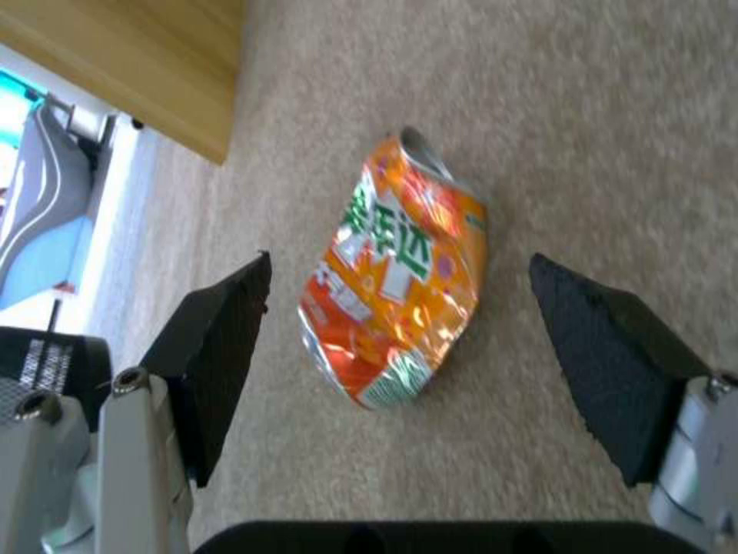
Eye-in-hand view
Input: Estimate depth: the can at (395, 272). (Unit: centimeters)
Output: 19.6
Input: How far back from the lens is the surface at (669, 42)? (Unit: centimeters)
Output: 14.6
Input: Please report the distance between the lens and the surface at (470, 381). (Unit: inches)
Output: 7.1
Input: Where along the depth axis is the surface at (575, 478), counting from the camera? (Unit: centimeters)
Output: 14.0
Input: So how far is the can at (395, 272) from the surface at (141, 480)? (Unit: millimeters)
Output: 145
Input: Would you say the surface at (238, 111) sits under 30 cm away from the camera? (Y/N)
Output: N
